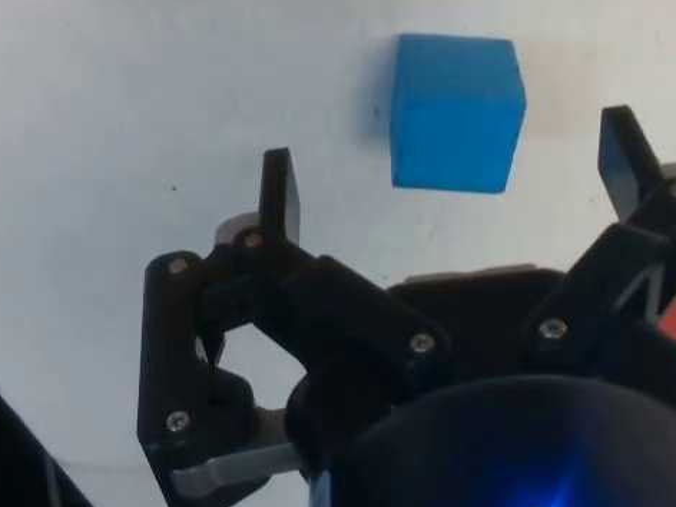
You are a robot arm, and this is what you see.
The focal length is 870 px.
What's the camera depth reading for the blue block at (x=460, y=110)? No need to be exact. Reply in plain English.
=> About 353 mm.
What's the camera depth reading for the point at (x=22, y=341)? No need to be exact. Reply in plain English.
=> About 532 mm.
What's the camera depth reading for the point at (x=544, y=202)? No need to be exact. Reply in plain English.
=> About 450 mm.
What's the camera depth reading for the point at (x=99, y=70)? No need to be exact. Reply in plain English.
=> About 400 mm.
